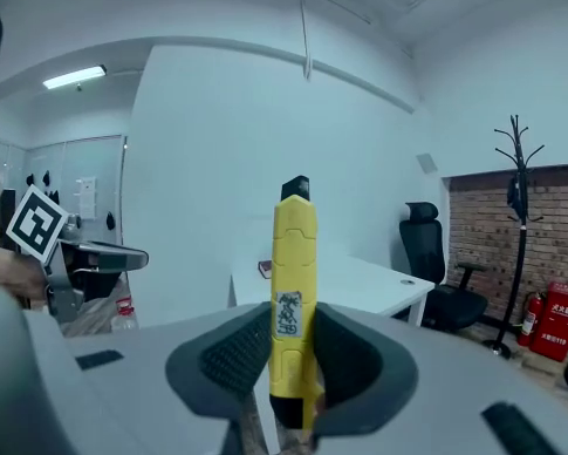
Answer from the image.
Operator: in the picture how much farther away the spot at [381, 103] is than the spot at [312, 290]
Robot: The spot at [381, 103] is farther from the camera than the spot at [312, 290] by 116.6 cm.
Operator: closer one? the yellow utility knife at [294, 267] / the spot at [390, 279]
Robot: Looking at the yellow utility knife at [294, 267] and the spot at [390, 279], the camera sits closer to the yellow utility knife at [294, 267].
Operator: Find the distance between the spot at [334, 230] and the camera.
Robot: As far as I can tell, the spot at [334, 230] is 116.5 cm from the camera.
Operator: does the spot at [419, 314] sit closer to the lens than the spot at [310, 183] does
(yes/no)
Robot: yes
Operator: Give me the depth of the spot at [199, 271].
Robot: From the viewpoint of this photo, the spot at [199, 271] is 90.4 cm away.
